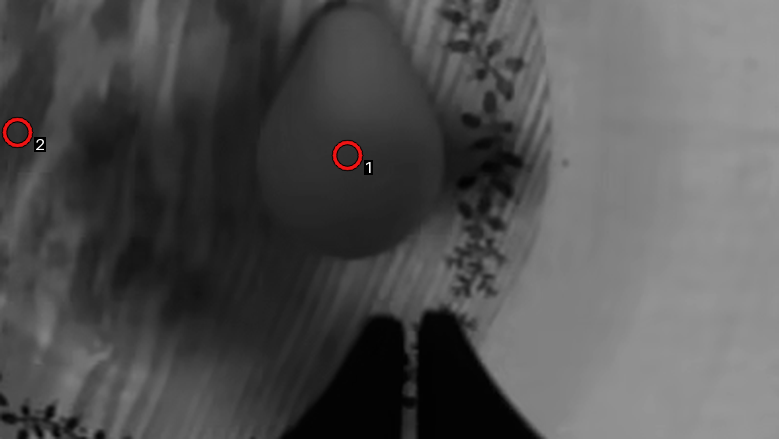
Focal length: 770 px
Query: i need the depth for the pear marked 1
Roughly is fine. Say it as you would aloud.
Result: twenty-three centimetres
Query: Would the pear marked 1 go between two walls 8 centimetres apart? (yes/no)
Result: yes
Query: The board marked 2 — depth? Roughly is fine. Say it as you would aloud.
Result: twenty-six centimetres
